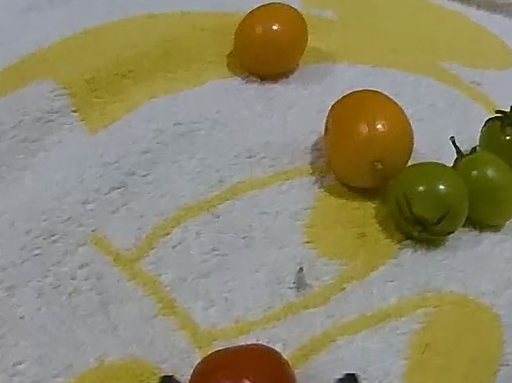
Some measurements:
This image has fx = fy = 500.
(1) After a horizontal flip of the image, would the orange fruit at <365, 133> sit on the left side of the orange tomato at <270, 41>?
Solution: yes
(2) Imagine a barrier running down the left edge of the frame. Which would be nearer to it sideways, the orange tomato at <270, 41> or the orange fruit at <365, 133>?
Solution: the orange tomato
